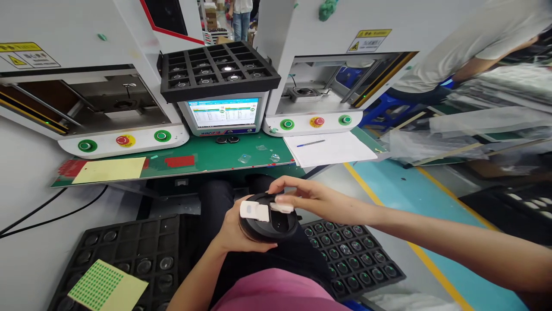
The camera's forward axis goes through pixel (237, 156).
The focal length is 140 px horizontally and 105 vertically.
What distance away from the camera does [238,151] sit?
0.532 meters

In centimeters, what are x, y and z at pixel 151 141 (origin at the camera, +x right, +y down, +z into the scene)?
(-32.0, -7.3, 51.2)

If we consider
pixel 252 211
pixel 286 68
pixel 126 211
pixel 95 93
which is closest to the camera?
pixel 252 211

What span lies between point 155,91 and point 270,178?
89.0 centimetres

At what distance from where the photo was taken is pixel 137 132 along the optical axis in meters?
0.504

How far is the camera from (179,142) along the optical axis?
53.2 centimetres

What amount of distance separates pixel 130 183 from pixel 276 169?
0.871m

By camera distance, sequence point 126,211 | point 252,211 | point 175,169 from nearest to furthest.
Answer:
point 252,211 → point 175,169 → point 126,211

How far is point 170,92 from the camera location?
0.341 metres

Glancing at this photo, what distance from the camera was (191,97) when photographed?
0.369m

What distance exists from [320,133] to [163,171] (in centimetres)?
65.1

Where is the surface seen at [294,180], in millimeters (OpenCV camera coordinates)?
(82, 47, 199)

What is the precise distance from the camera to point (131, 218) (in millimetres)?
842

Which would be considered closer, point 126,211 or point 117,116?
point 117,116

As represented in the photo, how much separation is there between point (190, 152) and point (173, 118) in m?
0.169

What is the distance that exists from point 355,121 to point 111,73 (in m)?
0.873

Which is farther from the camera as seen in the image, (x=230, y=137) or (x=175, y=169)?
(x=230, y=137)

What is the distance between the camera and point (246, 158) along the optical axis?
1.681 feet

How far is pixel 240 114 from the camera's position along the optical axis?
0.486 meters

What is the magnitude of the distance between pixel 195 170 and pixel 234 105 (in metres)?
0.319

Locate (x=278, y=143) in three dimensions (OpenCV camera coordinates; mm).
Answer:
(168, -70, 566)

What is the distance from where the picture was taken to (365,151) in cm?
54.1

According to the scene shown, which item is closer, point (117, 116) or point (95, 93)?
point (117, 116)
